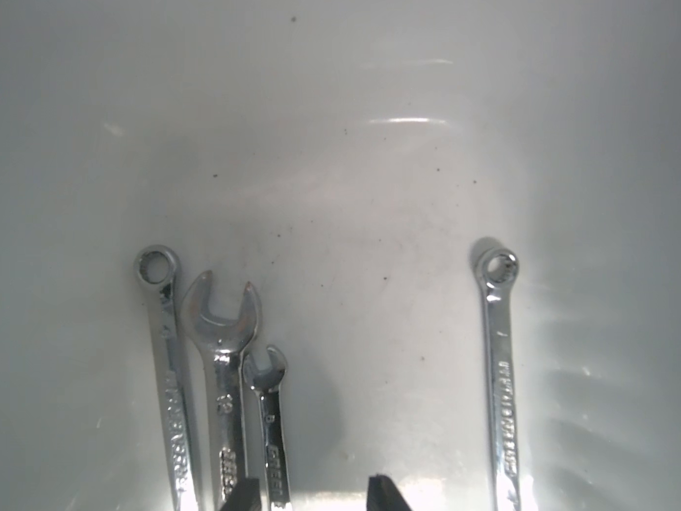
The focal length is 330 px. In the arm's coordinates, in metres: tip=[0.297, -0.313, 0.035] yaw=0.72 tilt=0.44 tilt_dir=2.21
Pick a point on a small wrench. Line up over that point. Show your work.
Small wrench: pixel (263, 380)
Where the gripper would land: (311, 446)
Error right in the picture ≈ -0.016 m
Error up in the picture ≈ 0.022 m
Picture right, in the arm's axes = (cos(yaw), sin(yaw)) = (cos(0.72), sin(0.72)) = (0.752, 0.659)
Picture up, in the arm's axes = (-sin(yaw), cos(yaw)) = (-0.659, 0.752)
Move = error right × picture right + error up × picture up = -0.016 × (0.752, 0.659) + 0.022 × (-0.659, 0.752) = (-0.027, 0.006) m
New position = tip + move = (0.297, -0.313) + (-0.027, 0.006) = (0.270, -0.307) m
Length of the move = √((-0.027)² + 0.006²) = 0.028 m
Lined up to begin with (within 0.02 m)? 0.028 ≥ 0.02, so no
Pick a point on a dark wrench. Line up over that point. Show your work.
Dark wrench: pixel (220, 338)
Where the gripper would land: (311, 446)
Error right in the picture ≈ -0.031 m
Error up in the picture ≈ 0.036 m
Picture right, in the arm's axes = (cos(yaw), sin(yaw)) = (cos(0.72), sin(0.72)) = (0.752, 0.659)
Picture up, in the arm's axes = (-sin(yaw), cos(yaw)) = (-0.659, 0.752)
Move = error right × picture right + error up × picture up = -0.031 × (0.752, 0.659) + 0.036 × (-0.659, 0.752) = (-0.047, 0.007) m
New position = tip + move = (0.297, -0.313) + (-0.047, 0.007) = (0.250, -0.306) m
Length of the move = √((-0.047)² + 0.007²) = 0.048 m
Lined up to begin with (within 0.02 m)? 0.048 ≥ 0.02, so no
